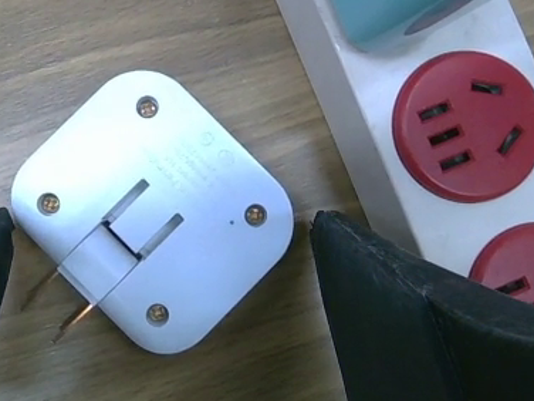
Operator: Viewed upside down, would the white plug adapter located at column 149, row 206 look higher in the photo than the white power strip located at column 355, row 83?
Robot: yes
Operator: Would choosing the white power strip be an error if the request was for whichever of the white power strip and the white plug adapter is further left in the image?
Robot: yes
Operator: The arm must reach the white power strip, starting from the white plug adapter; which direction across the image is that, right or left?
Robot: right
